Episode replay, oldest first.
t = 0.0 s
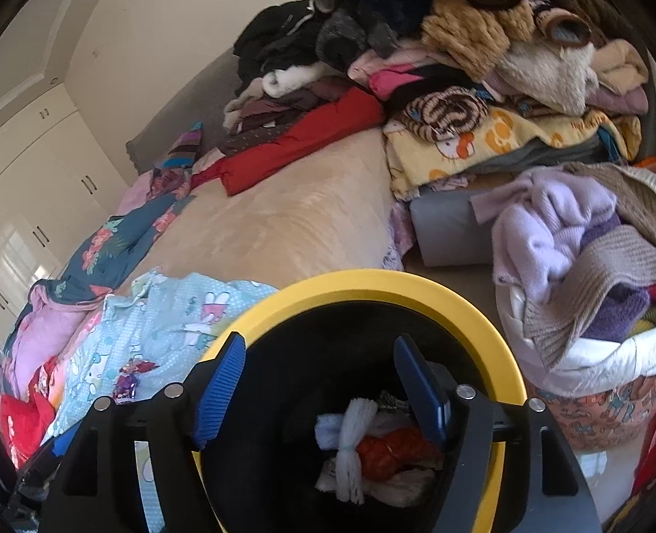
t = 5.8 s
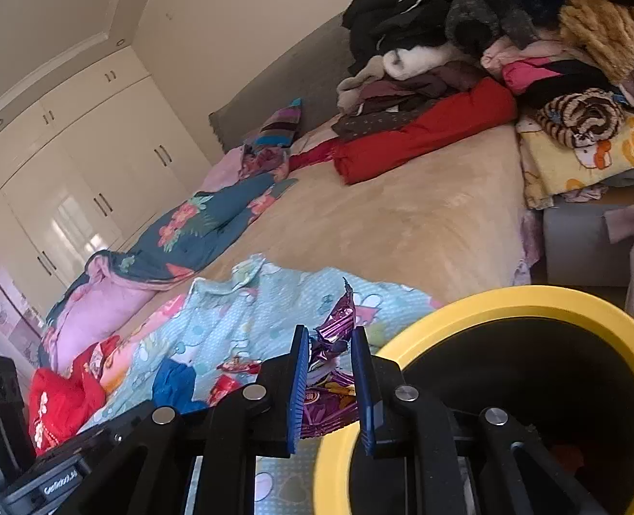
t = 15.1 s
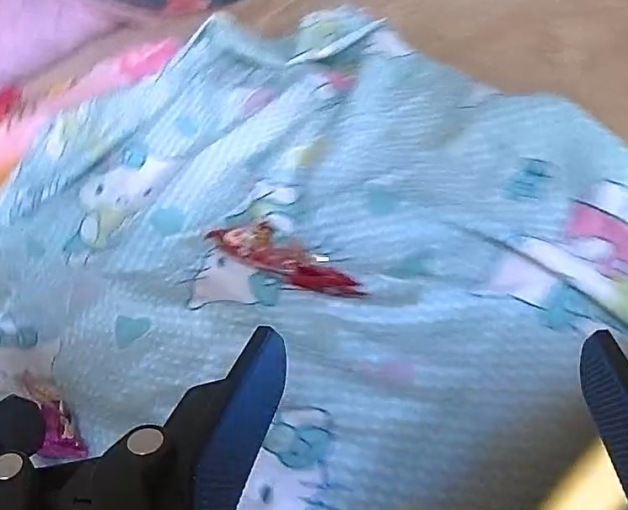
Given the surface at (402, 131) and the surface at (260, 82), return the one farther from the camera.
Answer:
The surface at (260, 82).
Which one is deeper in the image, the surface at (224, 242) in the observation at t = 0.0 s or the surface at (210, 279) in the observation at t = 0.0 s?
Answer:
The surface at (224, 242) in the observation at t = 0.0 s.
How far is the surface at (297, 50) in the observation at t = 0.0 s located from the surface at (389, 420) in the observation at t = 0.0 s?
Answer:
Approximately 90.0 centimeters.
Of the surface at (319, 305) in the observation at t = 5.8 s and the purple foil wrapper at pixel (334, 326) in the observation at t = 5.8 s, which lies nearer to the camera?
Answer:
The purple foil wrapper at pixel (334, 326) in the observation at t = 5.8 s.
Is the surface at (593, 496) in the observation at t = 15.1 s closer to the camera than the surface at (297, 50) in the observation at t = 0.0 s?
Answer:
Yes.
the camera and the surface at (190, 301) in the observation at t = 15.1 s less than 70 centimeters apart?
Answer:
Yes.
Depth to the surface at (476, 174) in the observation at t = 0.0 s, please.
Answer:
Approximately 57.1 centimeters.
